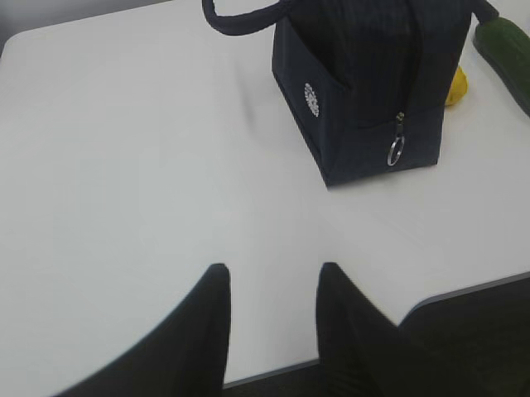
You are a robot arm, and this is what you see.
Measured only along the gripper's pointing direction, how far away from the fingertips is the round white logo seen at (312, 99), in meters? No need to be exact. Leave out the unit.
0.31
Measured only along the gripper's pointing direction, how far away from the fingertips is the lunch bag seen at (364, 92), in meters? No need to be exact. Leave out the unit.
0.23
Sideways distance, fingertips to the lunch bag seen at (364, 92), in meters? No need to be exact. Leave out the unit. Count right as positive.
0.08
As seen by the hand camera, should the hand move up or down to line up on the lunch bag seen at (364, 92)?
up
In the wrist-mounted camera's picture, how far above or below the tool's aim does the round white logo seen at (312, 99) appear, in meters? No need to be exact. Leave out the unit. Count down as positive.
-0.01
Side offset from my fingertips to the round white logo seen at (312, 99), in meters? No need to be exact. Leave out the unit. Count right as positive.
0.04
